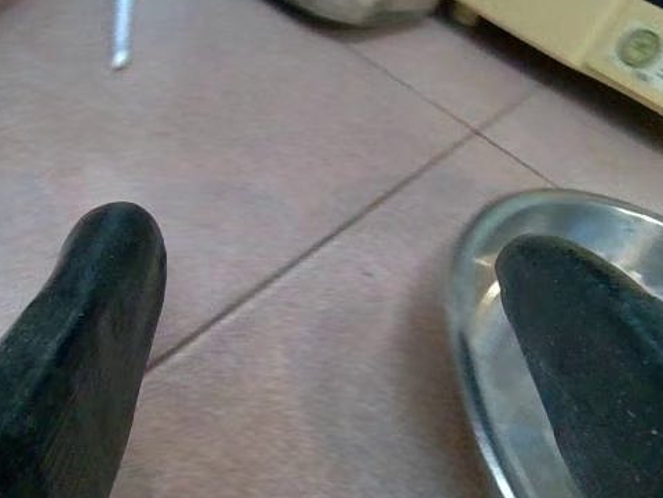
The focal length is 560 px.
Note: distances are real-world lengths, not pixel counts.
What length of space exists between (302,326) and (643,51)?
0.25 m

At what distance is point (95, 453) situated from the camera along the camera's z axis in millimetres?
68

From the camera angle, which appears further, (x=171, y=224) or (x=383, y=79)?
(x=383, y=79)

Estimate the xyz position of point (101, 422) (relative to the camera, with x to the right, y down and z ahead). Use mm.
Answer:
(-29, 22, 69)

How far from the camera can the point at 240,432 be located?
0.13m

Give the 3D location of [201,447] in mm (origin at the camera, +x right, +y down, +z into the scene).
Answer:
(-29, 44, 122)

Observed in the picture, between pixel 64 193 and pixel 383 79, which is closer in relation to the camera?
pixel 64 193

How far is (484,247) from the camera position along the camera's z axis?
161mm

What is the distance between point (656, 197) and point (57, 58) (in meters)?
0.28

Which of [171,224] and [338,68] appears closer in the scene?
[171,224]

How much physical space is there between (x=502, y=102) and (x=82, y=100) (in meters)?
0.21

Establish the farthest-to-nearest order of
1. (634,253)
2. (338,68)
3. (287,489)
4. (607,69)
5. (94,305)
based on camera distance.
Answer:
1. (607,69)
2. (338,68)
3. (634,253)
4. (287,489)
5. (94,305)

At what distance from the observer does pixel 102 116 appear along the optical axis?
18.1cm

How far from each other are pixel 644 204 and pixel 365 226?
0.16m

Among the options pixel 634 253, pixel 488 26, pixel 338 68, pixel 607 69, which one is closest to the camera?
pixel 634 253

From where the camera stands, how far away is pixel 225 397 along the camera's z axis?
13.2cm

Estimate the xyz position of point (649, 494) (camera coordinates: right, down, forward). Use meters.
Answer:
(0.037, 0.028, 0.066)

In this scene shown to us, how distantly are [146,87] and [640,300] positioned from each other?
0.18 metres

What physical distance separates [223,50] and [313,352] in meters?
0.15

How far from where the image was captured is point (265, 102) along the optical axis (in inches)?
8.69

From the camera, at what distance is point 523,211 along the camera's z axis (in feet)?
0.58

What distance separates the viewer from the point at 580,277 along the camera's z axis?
0.08 m

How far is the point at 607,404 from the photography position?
0.07 m
